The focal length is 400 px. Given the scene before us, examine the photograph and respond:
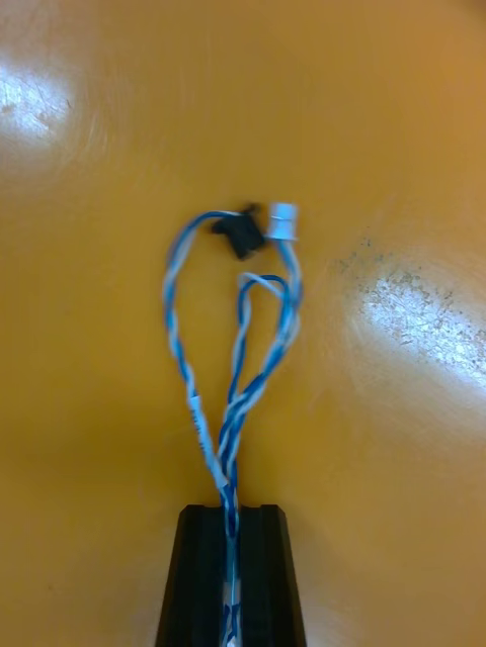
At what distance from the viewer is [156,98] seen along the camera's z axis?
90mm

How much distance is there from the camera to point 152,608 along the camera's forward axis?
10.6 cm

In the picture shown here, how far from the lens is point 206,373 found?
0.099 metres

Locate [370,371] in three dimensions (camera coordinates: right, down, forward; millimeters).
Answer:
(34, 12, 101)

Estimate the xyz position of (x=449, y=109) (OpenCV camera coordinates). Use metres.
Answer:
(0.051, -0.051, 0.094)

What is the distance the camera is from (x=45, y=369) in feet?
0.316

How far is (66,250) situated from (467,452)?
114 millimetres

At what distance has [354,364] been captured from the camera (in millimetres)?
100

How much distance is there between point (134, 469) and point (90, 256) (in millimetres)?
54

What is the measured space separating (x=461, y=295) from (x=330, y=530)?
7.0cm

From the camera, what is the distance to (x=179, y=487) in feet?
0.334

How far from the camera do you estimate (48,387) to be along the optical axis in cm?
9.7

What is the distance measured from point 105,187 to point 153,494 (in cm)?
7.7

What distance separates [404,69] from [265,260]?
5.5 centimetres

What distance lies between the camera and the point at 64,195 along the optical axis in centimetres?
9.2

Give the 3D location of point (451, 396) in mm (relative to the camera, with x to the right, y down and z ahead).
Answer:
(56, 19, 103)

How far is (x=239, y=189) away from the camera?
94 millimetres

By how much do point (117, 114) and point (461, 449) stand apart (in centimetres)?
12.0
